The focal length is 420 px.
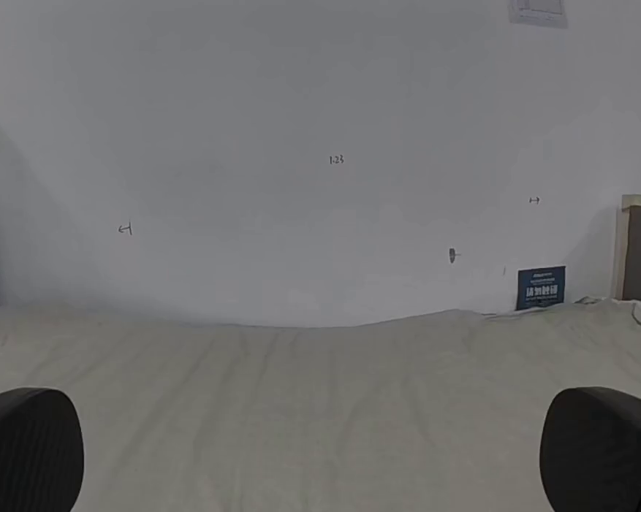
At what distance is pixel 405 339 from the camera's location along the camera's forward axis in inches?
40.50

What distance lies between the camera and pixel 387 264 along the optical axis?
1199 millimetres

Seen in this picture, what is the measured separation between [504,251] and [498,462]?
0.79 metres

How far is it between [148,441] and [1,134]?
1221 millimetres

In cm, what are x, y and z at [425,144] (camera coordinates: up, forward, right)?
(31.3, 113.6, 30.5)

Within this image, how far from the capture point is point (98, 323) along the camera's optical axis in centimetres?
108.6

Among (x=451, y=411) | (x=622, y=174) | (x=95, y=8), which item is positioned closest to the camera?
(x=451, y=411)

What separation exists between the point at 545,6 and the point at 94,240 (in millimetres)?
1647

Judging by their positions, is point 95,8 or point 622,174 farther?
point 622,174

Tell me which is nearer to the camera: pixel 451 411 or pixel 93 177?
pixel 451 411

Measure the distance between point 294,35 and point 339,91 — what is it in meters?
0.21

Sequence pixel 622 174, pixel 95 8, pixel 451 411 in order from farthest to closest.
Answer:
pixel 622 174 > pixel 95 8 > pixel 451 411

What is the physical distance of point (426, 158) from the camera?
1.14 metres

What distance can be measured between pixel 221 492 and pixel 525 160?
1.16 meters

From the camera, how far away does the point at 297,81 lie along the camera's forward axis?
109.9cm

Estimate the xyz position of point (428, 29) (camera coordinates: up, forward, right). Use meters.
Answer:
(0.657, 1.067, 0.327)

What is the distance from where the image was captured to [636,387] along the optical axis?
2.077 feet

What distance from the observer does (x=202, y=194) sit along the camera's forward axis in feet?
3.81

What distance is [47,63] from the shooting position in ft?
3.53

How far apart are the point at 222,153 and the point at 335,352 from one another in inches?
24.89

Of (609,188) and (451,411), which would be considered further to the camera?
(609,188)

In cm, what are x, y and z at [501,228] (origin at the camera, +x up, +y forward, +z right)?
(6.9, 118.4, 55.0)

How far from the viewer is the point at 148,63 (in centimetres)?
108.4
